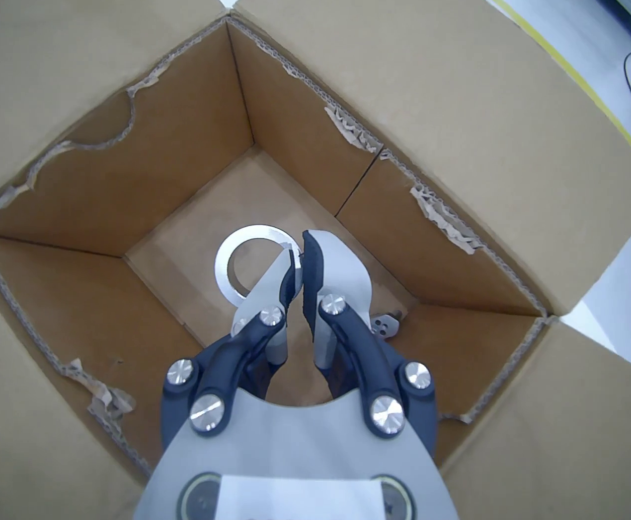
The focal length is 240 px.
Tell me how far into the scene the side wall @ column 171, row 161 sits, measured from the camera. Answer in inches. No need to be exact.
Depth: 8 in.

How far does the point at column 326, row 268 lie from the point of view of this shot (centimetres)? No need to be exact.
10 cm, roughly.

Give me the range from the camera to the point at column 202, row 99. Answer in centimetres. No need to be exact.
That's 18 cm.

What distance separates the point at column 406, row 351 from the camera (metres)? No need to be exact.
Roughly 0.24 m from the viewpoint.

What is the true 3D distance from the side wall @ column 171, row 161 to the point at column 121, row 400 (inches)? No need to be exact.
It's about 8 in.

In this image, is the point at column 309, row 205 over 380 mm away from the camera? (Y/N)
N

